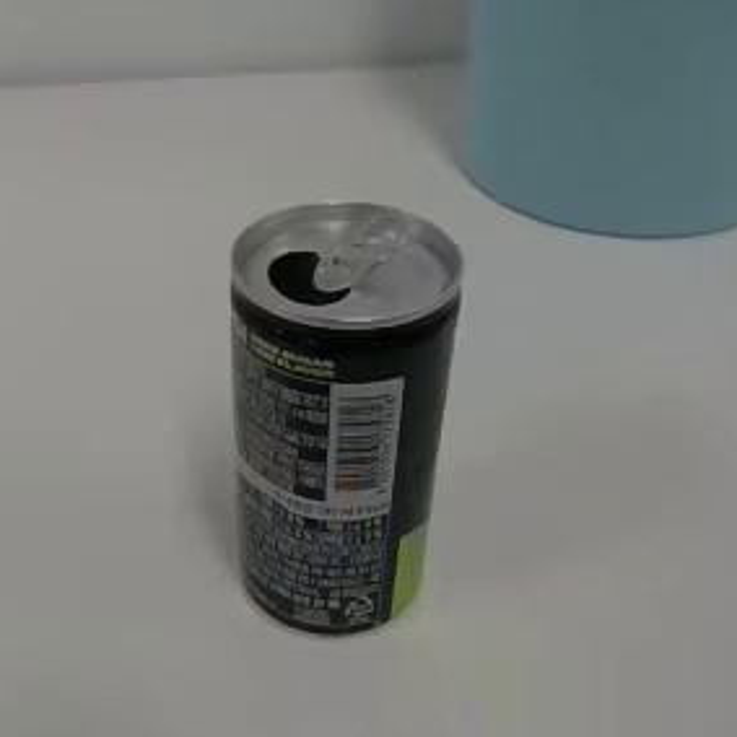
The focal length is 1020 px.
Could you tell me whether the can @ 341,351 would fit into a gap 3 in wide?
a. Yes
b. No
a
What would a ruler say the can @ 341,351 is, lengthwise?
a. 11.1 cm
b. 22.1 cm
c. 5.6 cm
a
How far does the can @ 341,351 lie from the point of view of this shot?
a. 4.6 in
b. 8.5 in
b
